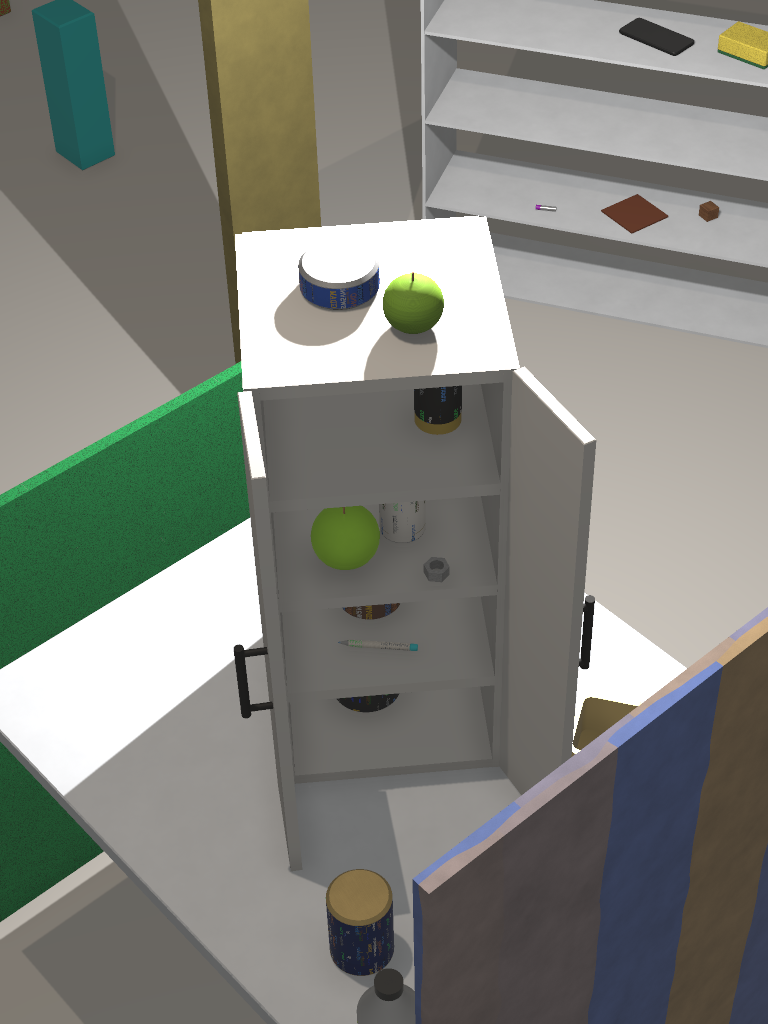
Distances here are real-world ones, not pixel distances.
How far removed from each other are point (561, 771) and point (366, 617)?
66.6 cm

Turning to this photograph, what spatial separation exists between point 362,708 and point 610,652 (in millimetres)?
347

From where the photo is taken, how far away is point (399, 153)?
4495 millimetres

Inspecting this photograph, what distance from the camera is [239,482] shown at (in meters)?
2.748

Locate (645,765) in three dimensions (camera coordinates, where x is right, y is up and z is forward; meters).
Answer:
(0.238, -0.231, 1.654)

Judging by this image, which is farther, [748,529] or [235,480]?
[748,529]

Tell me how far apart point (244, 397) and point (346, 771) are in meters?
0.632

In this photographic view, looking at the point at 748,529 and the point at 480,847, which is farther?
the point at 748,529

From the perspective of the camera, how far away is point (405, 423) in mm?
2005

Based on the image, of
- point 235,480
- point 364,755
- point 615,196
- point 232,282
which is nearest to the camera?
point 364,755

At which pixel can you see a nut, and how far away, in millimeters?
(436, 565), 2058 millimeters

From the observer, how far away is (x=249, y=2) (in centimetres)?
299.0

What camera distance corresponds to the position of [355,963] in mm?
2040

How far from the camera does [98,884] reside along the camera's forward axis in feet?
9.743

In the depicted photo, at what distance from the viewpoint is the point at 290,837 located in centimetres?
211.5

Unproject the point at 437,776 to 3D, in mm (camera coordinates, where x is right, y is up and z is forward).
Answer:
(67, -329, 2262)

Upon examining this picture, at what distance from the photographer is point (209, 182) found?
4422mm

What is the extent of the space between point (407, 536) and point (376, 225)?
0.354 m
